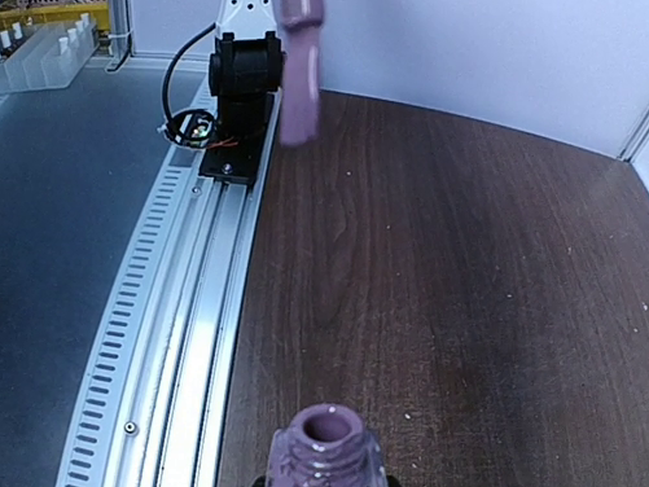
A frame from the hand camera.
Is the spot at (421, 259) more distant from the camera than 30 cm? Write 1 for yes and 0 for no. 1
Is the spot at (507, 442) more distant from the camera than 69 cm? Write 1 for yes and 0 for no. 0
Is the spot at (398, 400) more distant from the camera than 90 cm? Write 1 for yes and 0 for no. 0
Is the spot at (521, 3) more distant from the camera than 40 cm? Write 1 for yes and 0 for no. 1
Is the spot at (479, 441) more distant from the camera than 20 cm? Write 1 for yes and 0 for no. 1
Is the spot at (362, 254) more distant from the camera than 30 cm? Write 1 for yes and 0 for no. 1
